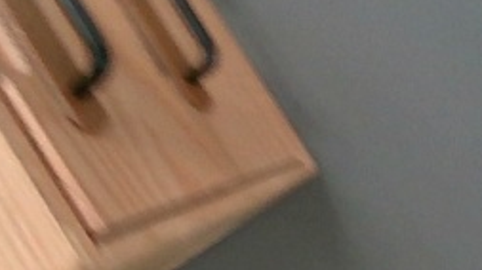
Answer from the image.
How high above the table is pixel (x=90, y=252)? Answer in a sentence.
It's 32.8cm up.
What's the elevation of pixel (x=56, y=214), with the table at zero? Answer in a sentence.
It's 33.5cm up.
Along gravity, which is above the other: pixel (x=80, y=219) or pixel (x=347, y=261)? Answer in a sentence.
Pixel (x=80, y=219) is higher.
